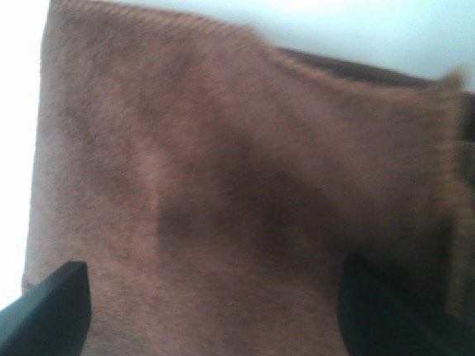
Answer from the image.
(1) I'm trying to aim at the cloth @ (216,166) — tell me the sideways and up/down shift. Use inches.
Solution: right by 0.1 inches; up by 1.2 inches
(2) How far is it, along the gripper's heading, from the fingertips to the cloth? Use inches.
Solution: roughly 1.0 inches
